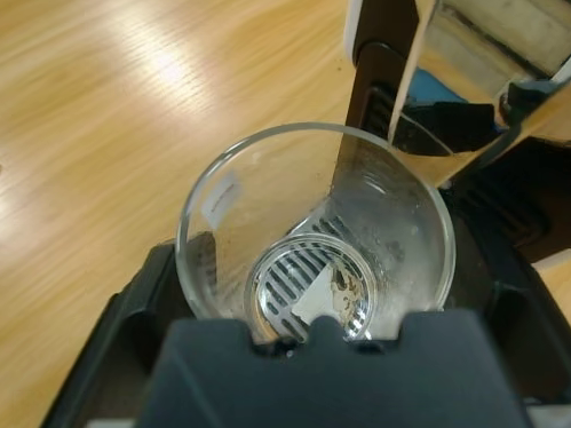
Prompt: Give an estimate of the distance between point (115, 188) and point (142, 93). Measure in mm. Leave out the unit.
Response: 76

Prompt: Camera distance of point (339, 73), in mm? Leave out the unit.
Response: 269

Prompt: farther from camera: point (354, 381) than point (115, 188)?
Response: No.

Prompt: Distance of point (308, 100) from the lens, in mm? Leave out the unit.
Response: 257

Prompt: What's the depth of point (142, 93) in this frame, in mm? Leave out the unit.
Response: 256

